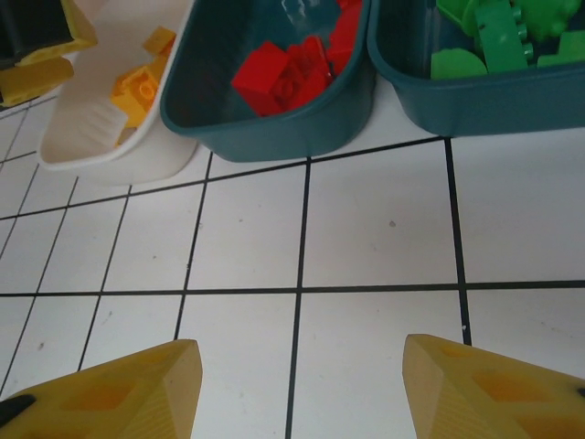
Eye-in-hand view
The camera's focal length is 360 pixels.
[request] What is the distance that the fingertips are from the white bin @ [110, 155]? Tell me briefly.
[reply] About 10.3 inches straight-line.
